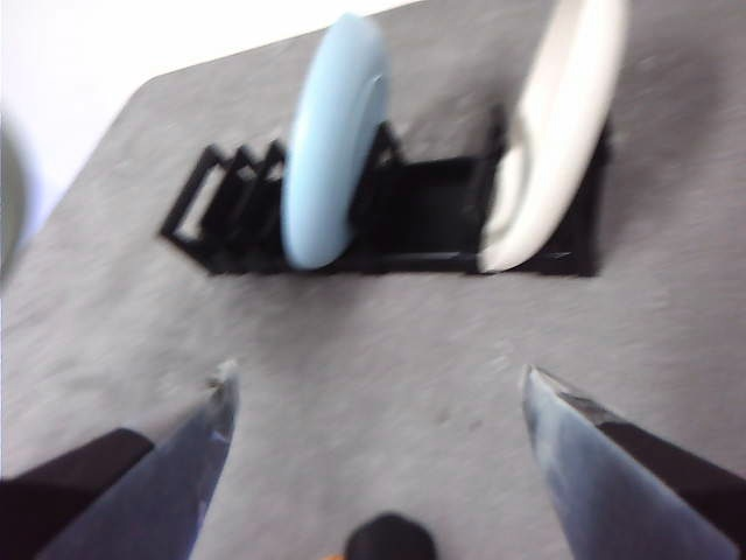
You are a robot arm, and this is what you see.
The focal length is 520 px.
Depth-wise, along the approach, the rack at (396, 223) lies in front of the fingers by 34.8 cm.
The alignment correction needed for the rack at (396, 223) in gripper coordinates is 1.4 cm right and 5.4 cm down.
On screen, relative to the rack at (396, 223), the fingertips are lower.
